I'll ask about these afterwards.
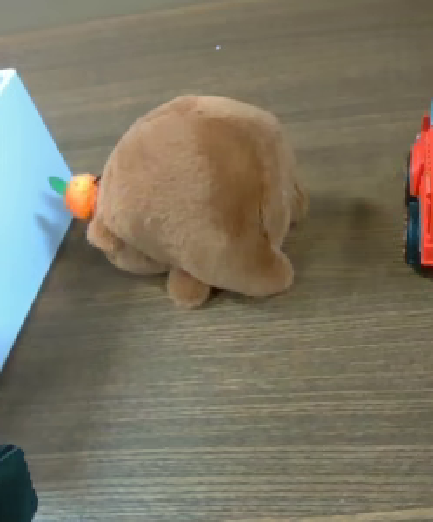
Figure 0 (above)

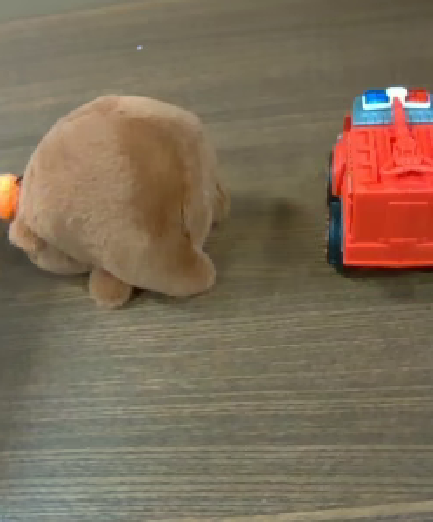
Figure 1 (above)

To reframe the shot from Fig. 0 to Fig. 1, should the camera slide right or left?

right

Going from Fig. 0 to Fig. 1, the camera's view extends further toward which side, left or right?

right

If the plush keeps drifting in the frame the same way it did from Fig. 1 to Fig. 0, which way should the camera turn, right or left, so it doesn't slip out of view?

right

